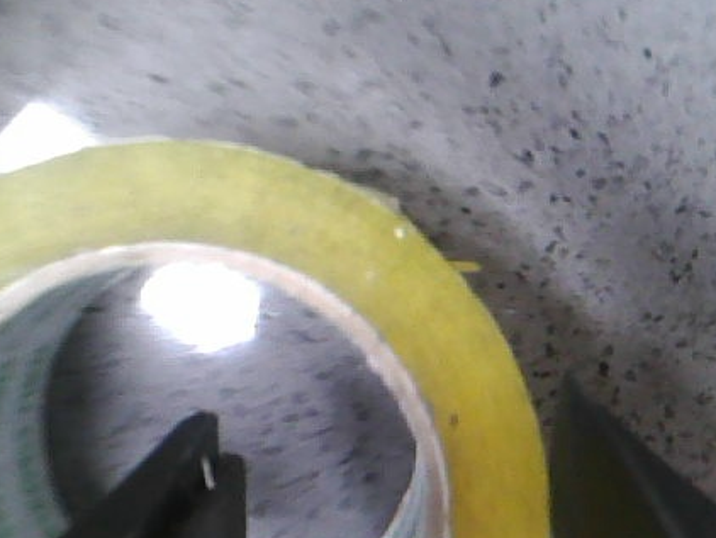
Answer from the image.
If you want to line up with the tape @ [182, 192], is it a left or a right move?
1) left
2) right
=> 1
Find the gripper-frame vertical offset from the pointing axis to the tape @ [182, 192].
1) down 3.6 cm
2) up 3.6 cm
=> 2
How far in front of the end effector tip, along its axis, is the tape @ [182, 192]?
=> 1.3 cm
